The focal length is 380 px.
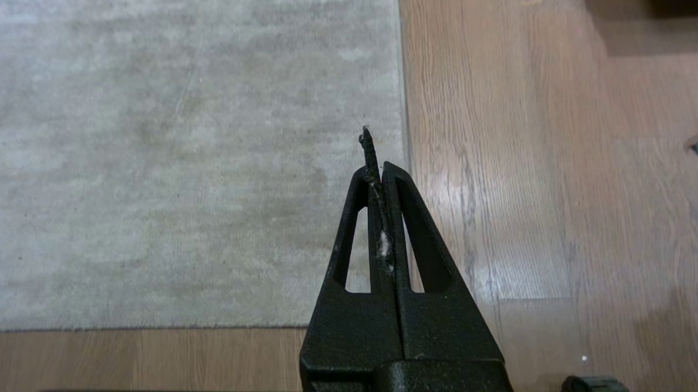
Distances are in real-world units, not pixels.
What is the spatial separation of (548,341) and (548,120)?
415 mm

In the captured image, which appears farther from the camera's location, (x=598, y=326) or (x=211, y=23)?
(x=211, y=23)

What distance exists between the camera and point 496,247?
2.245 ft

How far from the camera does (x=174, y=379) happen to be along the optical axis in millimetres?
647

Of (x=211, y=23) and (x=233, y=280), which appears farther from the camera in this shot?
(x=211, y=23)

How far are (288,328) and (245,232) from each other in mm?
187

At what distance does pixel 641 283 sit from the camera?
2.152 ft

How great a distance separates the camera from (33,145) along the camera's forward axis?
772 millimetres

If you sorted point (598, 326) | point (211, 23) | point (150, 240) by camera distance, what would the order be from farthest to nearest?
point (211, 23), point (150, 240), point (598, 326)

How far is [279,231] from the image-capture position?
69.9 cm

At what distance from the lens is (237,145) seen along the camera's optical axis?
0.754 m

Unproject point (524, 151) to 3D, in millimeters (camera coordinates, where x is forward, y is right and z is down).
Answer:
(734, 337, -86)

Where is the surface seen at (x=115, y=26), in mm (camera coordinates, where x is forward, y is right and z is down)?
(844, -522, -379)

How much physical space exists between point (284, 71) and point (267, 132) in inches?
5.64

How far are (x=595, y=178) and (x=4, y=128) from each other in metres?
1.185

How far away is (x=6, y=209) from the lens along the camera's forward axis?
73.8cm

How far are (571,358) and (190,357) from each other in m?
0.643

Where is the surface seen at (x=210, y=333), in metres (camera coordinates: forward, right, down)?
(0.663, -0.241, 0.240)

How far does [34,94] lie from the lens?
804mm

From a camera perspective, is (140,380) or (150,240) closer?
(140,380)

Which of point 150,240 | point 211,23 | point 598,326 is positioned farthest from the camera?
point 211,23

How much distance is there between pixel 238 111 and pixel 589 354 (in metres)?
0.773

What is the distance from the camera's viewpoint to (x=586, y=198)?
702mm
